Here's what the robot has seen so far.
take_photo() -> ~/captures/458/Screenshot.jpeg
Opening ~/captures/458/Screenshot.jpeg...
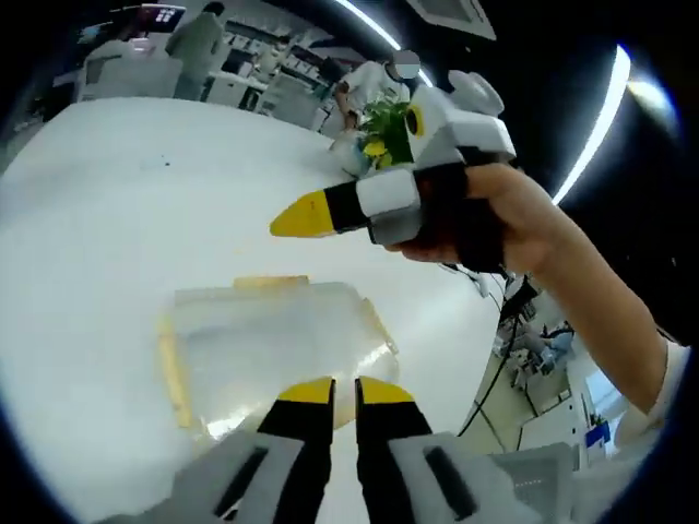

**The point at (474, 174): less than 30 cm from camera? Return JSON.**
{"value": true}

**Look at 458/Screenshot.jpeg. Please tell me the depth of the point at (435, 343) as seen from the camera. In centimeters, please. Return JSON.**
{"value_cm": 36.8}

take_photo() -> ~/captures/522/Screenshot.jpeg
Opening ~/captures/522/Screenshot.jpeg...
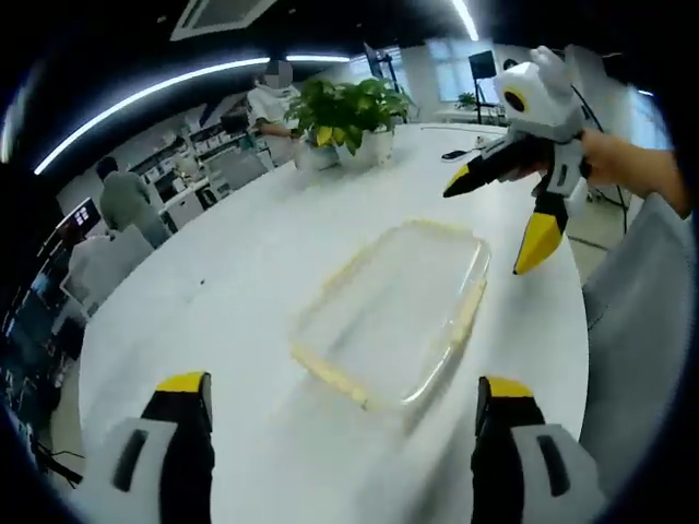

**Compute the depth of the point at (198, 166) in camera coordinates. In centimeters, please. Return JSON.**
{"value_cm": 384.4}

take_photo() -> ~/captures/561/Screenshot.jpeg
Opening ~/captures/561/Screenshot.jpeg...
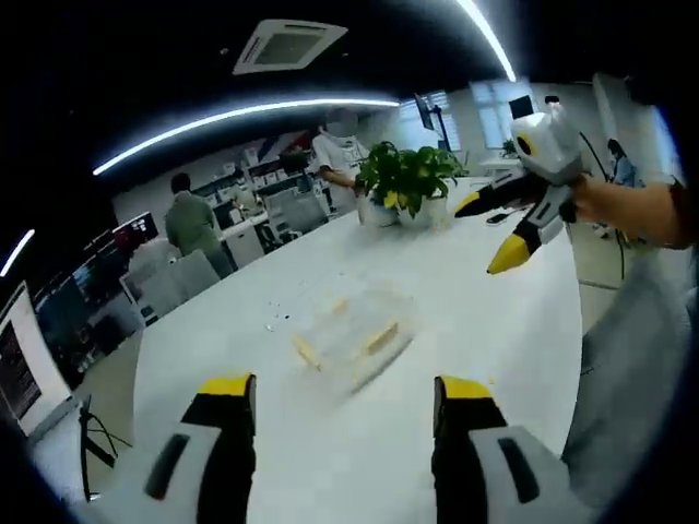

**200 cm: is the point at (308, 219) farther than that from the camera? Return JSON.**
{"value": true}

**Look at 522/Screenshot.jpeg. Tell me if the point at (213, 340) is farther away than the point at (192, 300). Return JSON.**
{"value": false}

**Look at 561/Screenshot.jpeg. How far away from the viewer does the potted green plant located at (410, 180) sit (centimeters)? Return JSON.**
{"value_cm": 69.8}

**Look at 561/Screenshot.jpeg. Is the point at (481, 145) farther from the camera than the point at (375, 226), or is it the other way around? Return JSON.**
{"value": "point at (481, 145)"}

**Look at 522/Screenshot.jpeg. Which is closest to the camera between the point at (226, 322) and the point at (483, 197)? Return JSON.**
{"value": "point at (226, 322)"}

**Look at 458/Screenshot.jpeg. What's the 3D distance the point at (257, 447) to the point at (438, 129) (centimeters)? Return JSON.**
{"value_cm": 17.3}

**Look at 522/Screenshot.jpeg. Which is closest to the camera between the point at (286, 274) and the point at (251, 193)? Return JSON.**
{"value": "point at (286, 274)"}

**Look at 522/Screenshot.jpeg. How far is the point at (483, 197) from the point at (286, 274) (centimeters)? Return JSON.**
{"value_cm": 40.1}

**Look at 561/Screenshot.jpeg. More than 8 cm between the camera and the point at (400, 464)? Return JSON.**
{"value": true}

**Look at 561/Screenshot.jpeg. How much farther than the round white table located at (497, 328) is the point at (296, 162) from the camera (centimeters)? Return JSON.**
{"value_cm": 435.5}

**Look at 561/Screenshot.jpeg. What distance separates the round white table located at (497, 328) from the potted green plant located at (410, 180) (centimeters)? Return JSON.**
{"value_cm": 54.6}

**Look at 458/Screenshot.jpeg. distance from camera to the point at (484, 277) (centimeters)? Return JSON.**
{"value_cm": 77.2}

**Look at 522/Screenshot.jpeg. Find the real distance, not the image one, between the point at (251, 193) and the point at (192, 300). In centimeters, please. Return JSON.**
{"value_cm": 60.1}

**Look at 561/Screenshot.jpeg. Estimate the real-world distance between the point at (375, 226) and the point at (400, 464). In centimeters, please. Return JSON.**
{"value_cm": 93.2}

